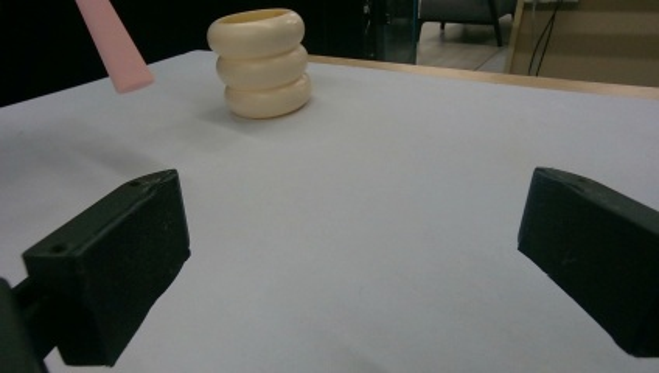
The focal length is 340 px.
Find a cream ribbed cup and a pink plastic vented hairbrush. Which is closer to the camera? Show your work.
Cream ribbed cup: at (255, 38), depth ≈ 32.6 cm
Pink plastic vented hairbrush: at (129, 73), depth ≈ 25.8 cm
Comparison: 25.8 < 32.6
Closer: pink plastic vented hairbrush
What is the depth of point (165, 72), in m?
0.589
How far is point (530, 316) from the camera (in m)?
0.156
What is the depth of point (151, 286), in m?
0.073
